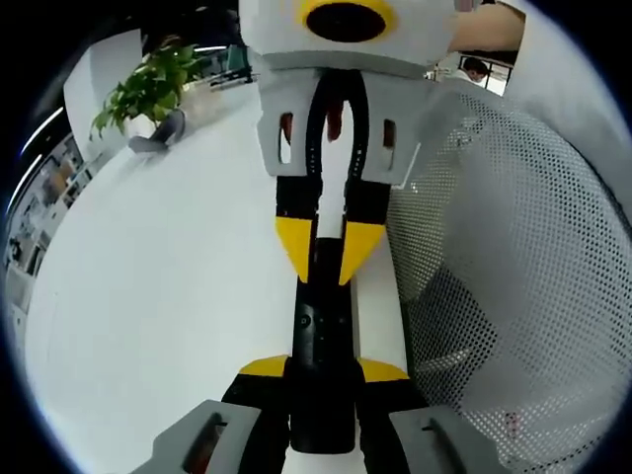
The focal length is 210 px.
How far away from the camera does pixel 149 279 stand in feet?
0.514

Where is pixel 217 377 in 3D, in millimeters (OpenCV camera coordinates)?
(-77, 87, 114)

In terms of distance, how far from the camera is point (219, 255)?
0.570ft

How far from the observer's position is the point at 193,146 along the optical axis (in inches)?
13.22

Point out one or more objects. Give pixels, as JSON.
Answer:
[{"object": "green leafy potted plant", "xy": [148, 88]}, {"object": "white perforated mesh panel", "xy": [513, 258]}]

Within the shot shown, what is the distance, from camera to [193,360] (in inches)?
4.66

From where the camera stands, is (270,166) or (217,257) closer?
(270,166)

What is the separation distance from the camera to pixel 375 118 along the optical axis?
0.268ft

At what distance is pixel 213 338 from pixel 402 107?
0.613 ft

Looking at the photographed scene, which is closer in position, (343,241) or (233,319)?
(343,241)

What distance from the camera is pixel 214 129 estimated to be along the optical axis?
38.3cm

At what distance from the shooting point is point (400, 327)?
0.136 m

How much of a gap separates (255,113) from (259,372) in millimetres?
576

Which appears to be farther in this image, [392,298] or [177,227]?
[177,227]

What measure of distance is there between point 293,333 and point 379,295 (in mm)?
69

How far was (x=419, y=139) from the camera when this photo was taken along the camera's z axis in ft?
0.280

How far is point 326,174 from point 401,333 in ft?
0.640

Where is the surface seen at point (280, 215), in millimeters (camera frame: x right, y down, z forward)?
(-25, -21, 110)
